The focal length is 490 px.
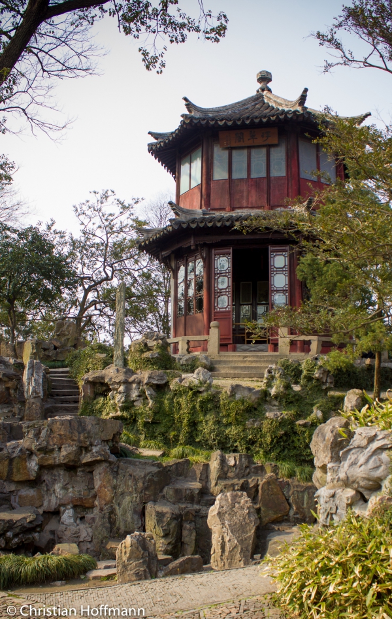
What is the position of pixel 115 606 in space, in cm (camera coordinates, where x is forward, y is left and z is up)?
(419, 68, -251)

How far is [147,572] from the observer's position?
5652 millimetres

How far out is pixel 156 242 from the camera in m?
15.9

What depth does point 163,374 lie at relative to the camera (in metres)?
10.5

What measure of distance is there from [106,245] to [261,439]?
1563 centimetres

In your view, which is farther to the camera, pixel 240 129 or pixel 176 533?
pixel 240 129

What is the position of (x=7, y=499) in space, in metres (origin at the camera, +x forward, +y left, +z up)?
(8.44, 3.21, -3.24)

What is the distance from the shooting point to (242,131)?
15.3 meters

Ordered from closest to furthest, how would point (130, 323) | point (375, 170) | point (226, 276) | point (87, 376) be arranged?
point (375, 170) → point (87, 376) → point (226, 276) → point (130, 323)

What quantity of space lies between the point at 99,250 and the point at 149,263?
301 cm

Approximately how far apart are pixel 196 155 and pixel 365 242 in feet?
34.7

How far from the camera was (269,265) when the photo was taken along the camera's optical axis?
1430cm

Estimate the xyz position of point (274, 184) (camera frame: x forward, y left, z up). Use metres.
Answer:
(15.22, -2.42, 3.86)

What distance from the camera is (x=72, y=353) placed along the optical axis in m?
15.4

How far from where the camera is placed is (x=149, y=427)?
10305mm

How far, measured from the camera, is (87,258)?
73.3 ft

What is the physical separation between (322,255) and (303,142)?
9.07m

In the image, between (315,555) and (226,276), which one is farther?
(226,276)

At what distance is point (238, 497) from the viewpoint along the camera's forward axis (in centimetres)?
702

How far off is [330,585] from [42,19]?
690 centimetres

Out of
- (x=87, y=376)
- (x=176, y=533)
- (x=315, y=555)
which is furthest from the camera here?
(x=87, y=376)

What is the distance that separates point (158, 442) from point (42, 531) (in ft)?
9.07
